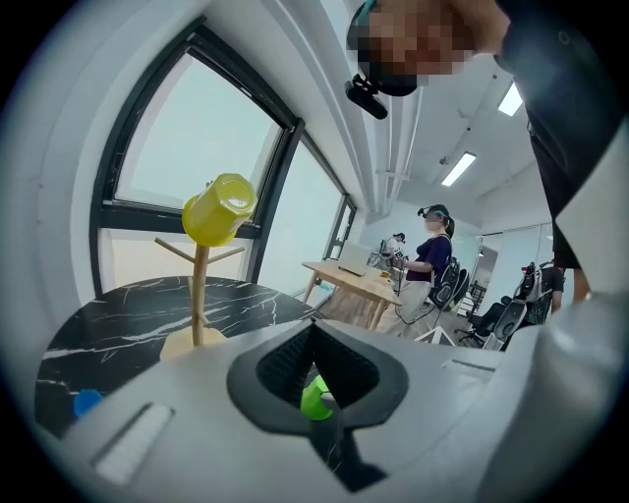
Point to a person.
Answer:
[430,260]

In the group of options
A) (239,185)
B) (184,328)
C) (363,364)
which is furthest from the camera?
(184,328)

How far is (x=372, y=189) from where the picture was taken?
7.915 ft

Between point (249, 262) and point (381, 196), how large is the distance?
276.5 centimetres

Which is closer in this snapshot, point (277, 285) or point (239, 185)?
point (239, 185)

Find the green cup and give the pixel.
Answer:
(314, 401)

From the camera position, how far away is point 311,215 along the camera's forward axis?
1724 millimetres

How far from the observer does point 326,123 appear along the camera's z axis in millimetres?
886

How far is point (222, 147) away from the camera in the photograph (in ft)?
2.094

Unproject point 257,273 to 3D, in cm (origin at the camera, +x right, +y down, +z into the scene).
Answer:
(-42.6, 19.8, 107.8)

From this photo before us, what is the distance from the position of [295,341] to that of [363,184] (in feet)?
7.582

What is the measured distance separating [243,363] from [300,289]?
215.5 centimetres

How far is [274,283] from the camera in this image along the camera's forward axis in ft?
4.869

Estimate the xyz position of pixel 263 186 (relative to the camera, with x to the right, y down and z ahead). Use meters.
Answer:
(-0.342, -0.422, 0.943)

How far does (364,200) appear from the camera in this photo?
2608mm

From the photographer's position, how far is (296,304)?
0.580m

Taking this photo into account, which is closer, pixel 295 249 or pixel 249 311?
pixel 249 311

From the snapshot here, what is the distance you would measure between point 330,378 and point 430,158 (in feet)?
13.500

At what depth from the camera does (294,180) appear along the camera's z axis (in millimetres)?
1237
